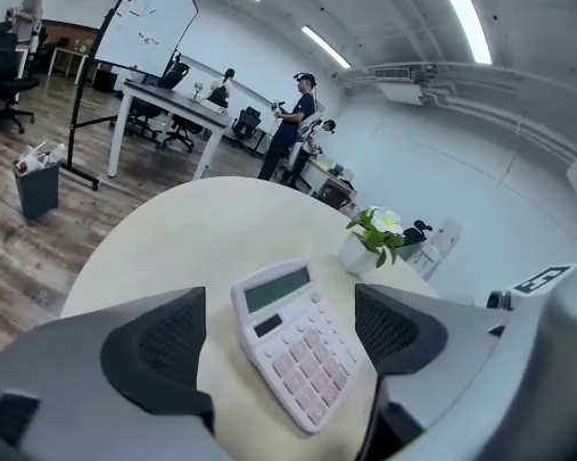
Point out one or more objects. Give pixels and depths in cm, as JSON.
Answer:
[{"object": "calculator", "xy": [299, 343], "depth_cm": 15.3}]

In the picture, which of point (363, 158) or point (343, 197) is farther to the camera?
point (363, 158)

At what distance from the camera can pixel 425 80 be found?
1.89m

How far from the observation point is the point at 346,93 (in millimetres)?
4280

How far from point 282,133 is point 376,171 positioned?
2345 mm

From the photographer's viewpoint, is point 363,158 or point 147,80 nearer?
point 147,80

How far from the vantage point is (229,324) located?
15.6 cm

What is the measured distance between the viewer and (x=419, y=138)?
254.0 centimetres

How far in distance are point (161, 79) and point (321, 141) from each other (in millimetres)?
4619

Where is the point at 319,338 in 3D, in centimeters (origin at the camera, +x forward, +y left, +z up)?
(16.8, -3.2, -11.4)

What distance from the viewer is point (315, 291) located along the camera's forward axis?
0.21 meters

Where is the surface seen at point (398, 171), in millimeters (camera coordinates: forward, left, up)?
(2842, -2122, 1077)

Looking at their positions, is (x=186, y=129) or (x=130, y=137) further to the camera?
(x=186, y=129)

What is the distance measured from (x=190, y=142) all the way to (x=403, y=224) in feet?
12.35

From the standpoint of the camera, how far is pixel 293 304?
17.8 cm

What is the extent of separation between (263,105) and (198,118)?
3876 mm

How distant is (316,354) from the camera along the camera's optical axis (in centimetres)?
15.3

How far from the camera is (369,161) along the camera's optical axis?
3.43 meters
